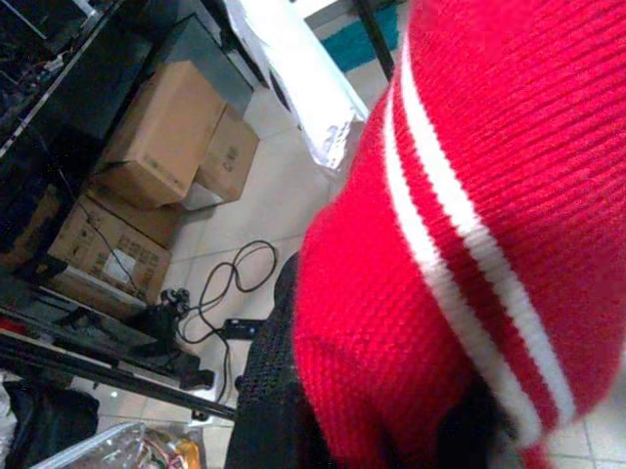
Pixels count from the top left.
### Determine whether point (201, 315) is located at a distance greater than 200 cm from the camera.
nope

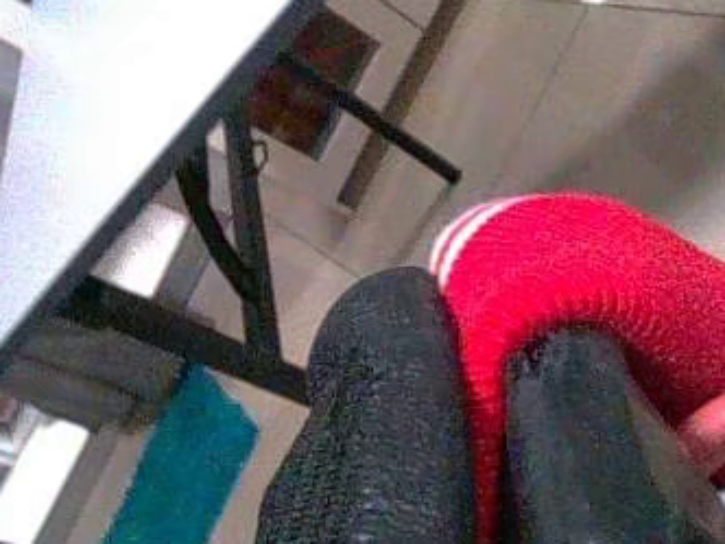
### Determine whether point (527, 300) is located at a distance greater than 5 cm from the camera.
yep

